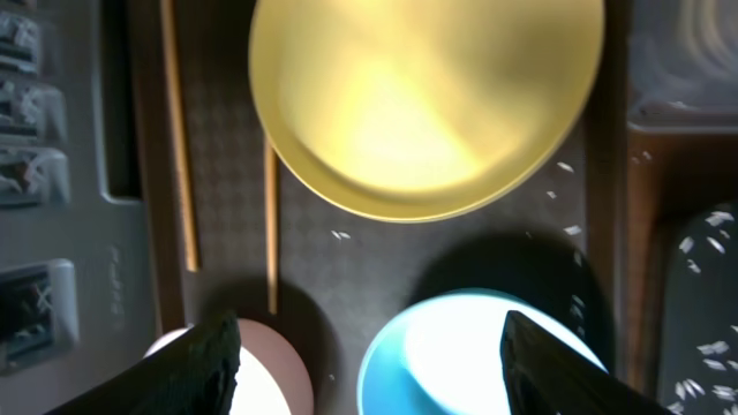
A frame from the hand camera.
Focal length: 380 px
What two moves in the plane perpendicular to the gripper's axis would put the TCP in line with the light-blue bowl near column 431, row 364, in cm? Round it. right 4 / down 11
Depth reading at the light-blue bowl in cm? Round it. 22
